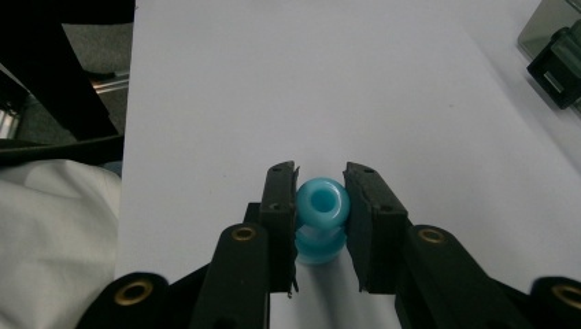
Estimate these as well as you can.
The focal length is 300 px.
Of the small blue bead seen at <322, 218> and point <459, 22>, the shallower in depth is the small blue bead seen at <322, 218>.
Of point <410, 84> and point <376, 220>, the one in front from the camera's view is point <376, 220>.
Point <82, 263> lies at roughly 21.1 centimeters from the camera.
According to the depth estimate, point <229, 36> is 19.4 centimeters from the camera.
